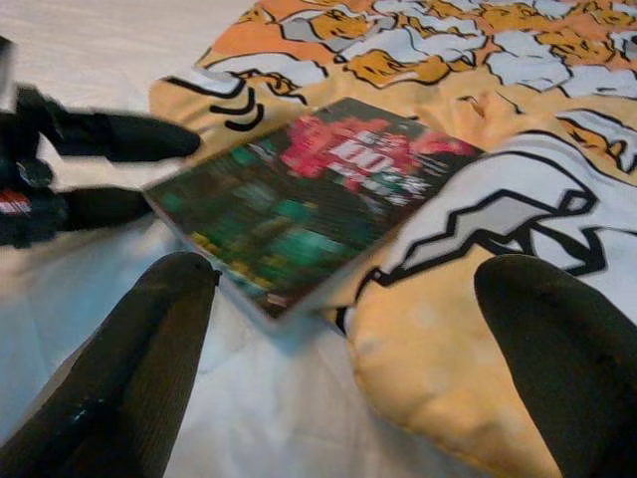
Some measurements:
What is the range offset of the surface at <545, 23> behind the book located at <298, 189> (cm)? 40.8 centimeters.
Tell which is farther away: the surface at <521, 378> or the surface at <61, 115>. The surface at <61, 115>.
depth of the surface at <579, 139>
Use cm. 35.4 centimeters.
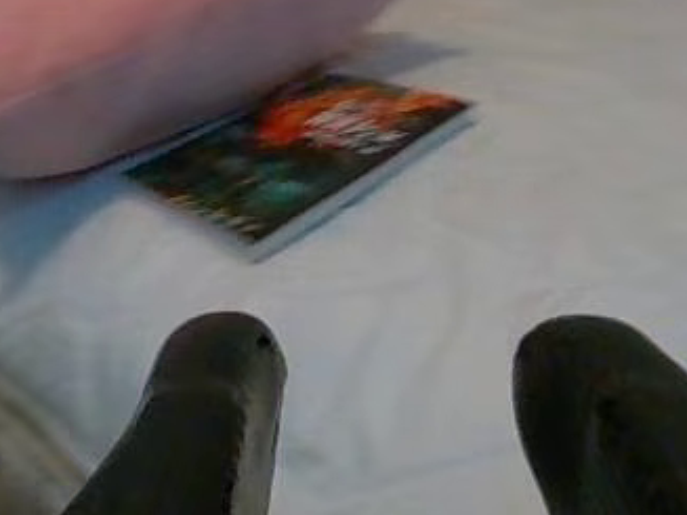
depth of the surface at <553, 135>
Use cm. 51.5 centimeters.
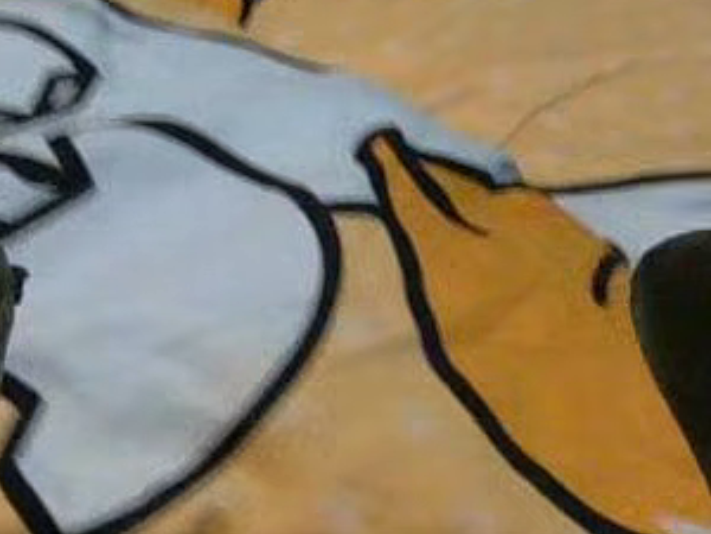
depth of the surface at <622, 528>
Use cm. 23.2 centimeters.
